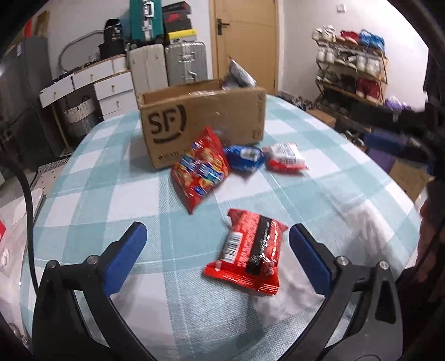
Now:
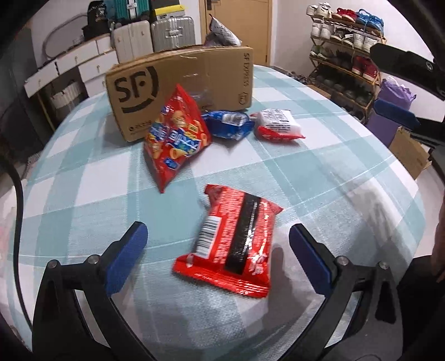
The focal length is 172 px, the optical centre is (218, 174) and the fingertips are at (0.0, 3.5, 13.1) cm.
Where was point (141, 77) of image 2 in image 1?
[172, 114]
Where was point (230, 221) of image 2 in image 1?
[249, 235]
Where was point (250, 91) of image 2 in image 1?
[262, 127]
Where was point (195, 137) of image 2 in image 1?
[219, 170]
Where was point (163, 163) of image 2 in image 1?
[193, 191]
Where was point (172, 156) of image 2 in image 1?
[201, 185]
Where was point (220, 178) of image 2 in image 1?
[239, 203]
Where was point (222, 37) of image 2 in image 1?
[239, 78]
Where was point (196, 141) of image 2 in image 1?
[220, 173]
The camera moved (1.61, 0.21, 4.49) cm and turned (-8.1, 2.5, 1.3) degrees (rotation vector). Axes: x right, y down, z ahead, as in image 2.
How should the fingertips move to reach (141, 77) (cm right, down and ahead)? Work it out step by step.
Same point in image 1: (172, 114)
Lens distortion: too large to triangulate
Estimated depth ≈ 18.7 cm
Right of the camera ≈ -10.3 cm
Down from the camera ≈ -13.1 cm
Offset = (right, down, depth) - fingertips = (-10.3, -13.1, 18.7) - (0.0, 3.5, 13.1) = (-10.3, -16.6, 5.6) cm
If I closed now, would that point be between the fingertips? no
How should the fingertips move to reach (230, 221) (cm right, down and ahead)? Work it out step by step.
Same point in image 1: (249, 235)
Lens distortion: too large to triangulate
Estimated depth ≈ 11.6 cm
Right of the camera = (x - centre x) * depth / focal length = (230 - 218) * 11.6 / 172 = 0.8 cm
Down from the camera = (y - centre y) * depth / focal length = (221 - 174) * 11.6 / 172 = 3.2 cm
Offset = (right, down, depth) - fingertips = (0.8, 3.2, 11.6) - (0.0, 3.5, 13.1) = (0.8, -0.3, -1.5) cm
If I closed now, would that point be between the fingertips? yes
